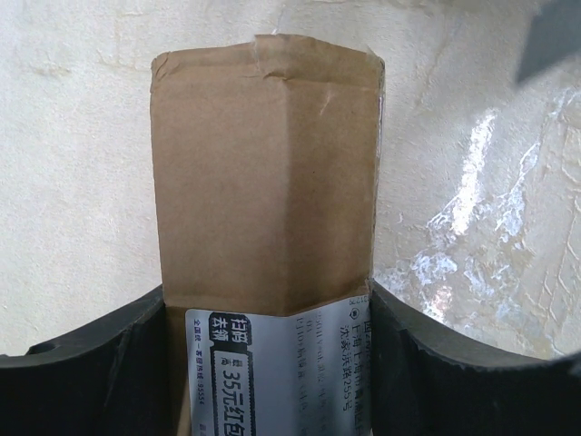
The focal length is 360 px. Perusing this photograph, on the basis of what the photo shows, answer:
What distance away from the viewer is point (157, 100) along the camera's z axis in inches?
3.89

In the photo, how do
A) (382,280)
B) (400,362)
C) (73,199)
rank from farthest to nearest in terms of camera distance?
(73,199) > (382,280) > (400,362)

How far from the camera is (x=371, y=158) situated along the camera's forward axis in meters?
0.107

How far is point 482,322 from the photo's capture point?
17.6 centimetres

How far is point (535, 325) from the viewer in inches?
6.79

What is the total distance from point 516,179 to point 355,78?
0.368 feet

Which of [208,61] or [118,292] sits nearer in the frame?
[208,61]

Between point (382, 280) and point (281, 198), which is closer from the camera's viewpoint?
point (281, 198)

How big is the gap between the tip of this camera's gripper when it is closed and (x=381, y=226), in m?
0.064

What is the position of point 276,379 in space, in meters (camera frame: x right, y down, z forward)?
(-0.005, 0.042, 0.094)

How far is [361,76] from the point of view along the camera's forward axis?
10.2 centimetres

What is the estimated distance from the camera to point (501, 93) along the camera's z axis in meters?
0.165

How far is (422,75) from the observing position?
16.9 centimetres

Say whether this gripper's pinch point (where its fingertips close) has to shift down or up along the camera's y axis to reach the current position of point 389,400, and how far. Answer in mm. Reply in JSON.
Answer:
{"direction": "down", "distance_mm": 22}

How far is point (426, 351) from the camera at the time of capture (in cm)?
7.0

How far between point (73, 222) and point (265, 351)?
0.168 metres

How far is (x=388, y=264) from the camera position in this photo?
0.592 feet

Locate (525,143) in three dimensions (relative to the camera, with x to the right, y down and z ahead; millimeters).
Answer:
(108, -36, 165)

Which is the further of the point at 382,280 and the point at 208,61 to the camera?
the point at 382,280

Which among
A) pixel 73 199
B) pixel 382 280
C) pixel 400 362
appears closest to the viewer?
pixel 400 362

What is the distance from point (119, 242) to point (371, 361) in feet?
0.521

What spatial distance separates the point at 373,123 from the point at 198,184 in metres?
0.054

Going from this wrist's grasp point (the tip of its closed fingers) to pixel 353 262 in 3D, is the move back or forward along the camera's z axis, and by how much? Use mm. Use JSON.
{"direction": "back", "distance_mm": 44}

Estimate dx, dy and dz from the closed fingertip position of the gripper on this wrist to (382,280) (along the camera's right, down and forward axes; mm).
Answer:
(52, 6, 34)

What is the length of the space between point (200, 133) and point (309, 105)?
0.099ft

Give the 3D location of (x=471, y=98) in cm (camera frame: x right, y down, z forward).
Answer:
(8.3, -5.8, 16.7)

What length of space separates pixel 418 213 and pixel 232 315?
11.6cm
